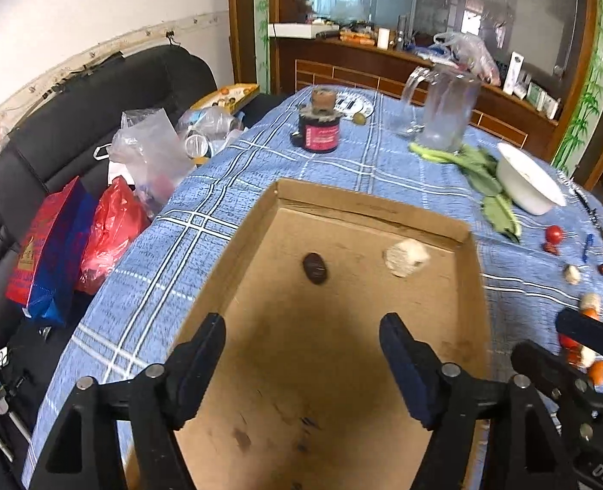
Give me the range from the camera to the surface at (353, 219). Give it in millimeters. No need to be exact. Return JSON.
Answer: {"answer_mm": 260}
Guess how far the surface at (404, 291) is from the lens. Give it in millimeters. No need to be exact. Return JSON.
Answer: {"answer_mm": 216}
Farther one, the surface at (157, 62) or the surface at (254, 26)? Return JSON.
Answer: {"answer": "surface at (254, 26)"}
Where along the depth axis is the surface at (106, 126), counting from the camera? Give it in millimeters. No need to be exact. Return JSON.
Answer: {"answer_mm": 675}
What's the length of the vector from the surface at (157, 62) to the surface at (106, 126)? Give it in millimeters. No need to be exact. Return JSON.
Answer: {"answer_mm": 348}
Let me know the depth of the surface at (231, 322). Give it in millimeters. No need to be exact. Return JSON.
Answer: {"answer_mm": 196}
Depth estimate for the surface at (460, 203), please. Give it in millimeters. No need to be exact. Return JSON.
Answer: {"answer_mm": 288}
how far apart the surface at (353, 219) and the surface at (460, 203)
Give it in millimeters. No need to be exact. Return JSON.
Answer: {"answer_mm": 155}
